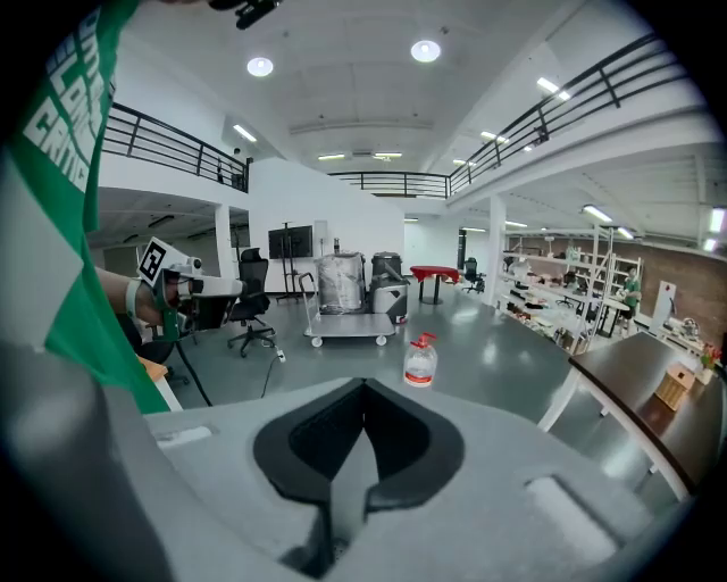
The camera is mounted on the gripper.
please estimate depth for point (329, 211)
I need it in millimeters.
3677 mm
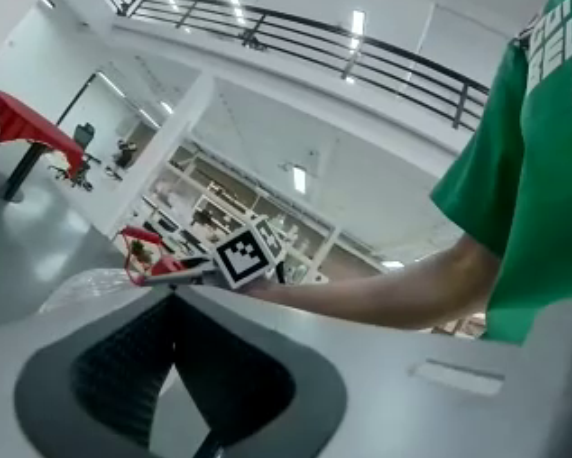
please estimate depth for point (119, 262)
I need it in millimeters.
2518 mm
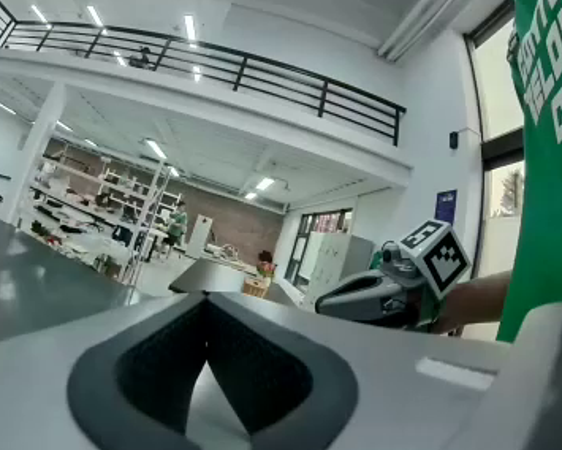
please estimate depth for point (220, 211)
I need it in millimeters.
7765 mm
